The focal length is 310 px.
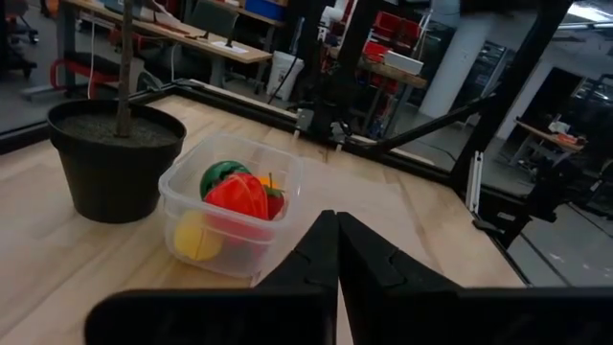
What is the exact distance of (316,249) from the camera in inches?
2.96

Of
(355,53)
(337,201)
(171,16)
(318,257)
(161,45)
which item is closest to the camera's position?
(318,257)

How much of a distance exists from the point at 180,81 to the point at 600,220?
496.0 cm

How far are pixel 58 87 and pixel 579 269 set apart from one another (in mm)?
4453

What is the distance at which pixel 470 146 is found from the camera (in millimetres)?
745

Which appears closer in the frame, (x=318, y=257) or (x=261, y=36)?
(x=318, y=257)

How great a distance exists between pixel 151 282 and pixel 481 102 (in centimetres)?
74.2

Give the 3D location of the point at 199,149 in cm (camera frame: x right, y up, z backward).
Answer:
(-12.4, 2.8, -35.2)

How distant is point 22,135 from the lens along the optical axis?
379 mm

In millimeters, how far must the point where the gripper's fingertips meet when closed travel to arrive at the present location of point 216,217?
178

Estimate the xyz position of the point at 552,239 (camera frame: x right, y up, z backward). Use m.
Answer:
(2.302, -0.607, -2.900)

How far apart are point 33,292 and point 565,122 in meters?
5.599

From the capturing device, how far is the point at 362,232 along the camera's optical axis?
8.7 cm

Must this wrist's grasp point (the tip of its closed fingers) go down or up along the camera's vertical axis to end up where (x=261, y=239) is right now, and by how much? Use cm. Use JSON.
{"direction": "down", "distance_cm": 3.8}

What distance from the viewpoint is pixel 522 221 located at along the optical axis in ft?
2.625

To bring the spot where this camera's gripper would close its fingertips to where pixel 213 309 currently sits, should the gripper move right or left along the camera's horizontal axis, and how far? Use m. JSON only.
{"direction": "left", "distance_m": 0.021}

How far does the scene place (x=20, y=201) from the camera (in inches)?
12.08

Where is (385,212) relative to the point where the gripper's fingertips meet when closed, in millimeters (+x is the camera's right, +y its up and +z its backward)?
(124, -46, -433)

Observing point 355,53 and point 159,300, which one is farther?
point 355,53

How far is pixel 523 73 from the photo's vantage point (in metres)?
0.672

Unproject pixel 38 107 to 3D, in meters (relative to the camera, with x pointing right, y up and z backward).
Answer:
(-1.905, 0.473, -2.160)

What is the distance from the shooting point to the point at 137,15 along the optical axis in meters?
2.144

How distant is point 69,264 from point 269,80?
13.758ft

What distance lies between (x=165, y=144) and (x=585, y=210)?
16.470 ft

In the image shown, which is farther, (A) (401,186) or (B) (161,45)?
(B) (161,45)

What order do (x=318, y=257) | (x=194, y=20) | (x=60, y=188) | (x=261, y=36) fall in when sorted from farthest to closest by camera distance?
(x=261, y=36)
(x=194, y=20)
(x=60, y=188)
(x=318, y=257)

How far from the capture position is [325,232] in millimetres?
87
